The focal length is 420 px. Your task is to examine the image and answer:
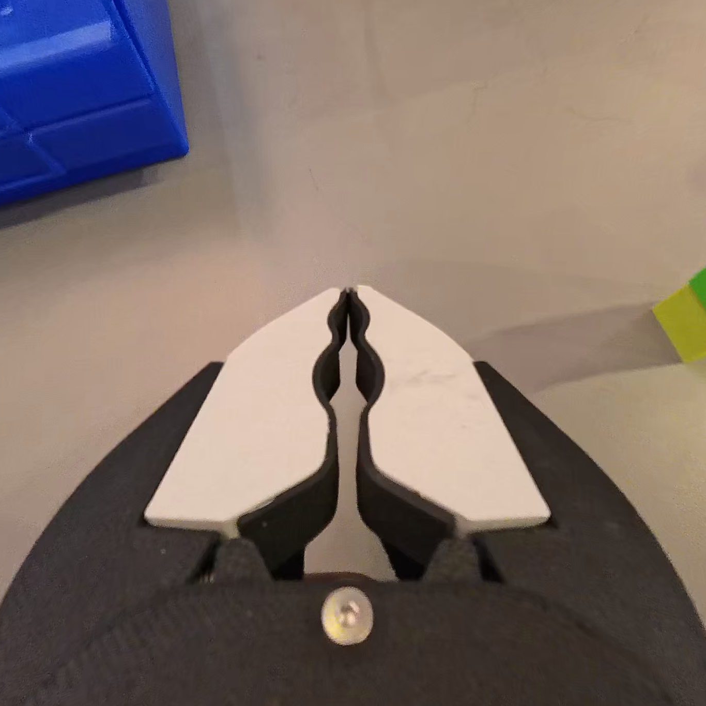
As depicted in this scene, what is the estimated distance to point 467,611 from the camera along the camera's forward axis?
52 mm

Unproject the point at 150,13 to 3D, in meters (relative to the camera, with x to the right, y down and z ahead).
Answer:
(-0.106, -0.179, 0.208)

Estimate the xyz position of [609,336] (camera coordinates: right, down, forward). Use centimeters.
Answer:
(10.9, -0.8, 17.6)

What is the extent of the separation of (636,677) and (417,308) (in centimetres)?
15.3

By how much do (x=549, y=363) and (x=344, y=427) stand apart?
0.090 metres

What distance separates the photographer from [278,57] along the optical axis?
25.4 cm

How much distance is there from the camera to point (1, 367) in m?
0.201

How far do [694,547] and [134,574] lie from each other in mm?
178

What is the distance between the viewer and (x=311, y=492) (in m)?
0.070

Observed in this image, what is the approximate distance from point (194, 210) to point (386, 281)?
0.114 metres

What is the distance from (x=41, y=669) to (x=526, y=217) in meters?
0.217

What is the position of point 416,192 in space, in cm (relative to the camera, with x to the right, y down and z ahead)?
(3.3, -8.3, 21.0)

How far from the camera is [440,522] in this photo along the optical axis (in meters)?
0.065

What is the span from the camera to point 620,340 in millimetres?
175

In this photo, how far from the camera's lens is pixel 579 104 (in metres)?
0.218

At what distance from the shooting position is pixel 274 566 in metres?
0.075

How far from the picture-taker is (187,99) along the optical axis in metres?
0.250
